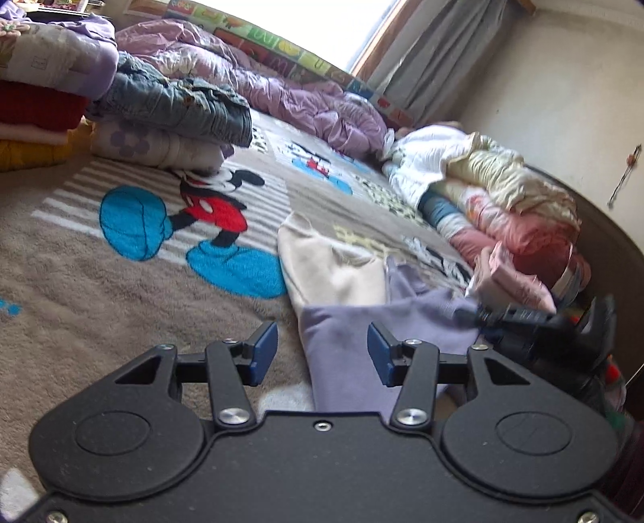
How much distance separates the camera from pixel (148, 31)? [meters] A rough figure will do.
Roughly 0.93m.
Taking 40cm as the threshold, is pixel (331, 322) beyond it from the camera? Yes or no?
no
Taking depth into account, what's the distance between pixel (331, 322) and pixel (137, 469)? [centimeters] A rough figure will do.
Just about 21cm.
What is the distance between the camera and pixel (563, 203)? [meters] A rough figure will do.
The depth is 0.84m.
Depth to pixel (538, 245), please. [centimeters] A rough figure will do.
76cm.
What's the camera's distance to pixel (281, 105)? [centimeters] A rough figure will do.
The camera is 126cm from pixel (281, 105).
